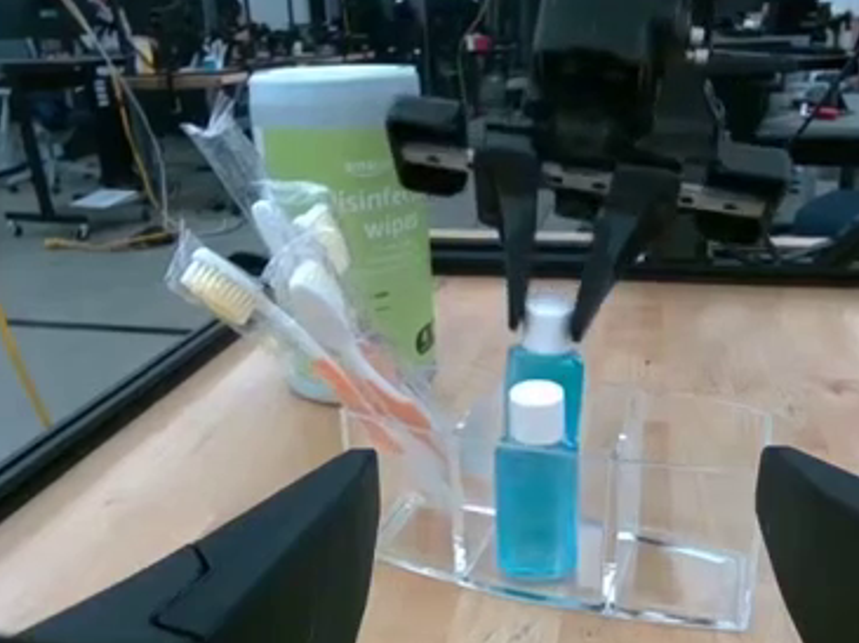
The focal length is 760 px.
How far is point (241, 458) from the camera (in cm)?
45.6
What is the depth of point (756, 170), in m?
0.326
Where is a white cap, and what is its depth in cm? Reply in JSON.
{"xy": [537, 399], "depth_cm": 31.0}
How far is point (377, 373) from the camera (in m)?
0.304
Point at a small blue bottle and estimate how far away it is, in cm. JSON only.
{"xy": [537, 476], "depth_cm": 31.5}
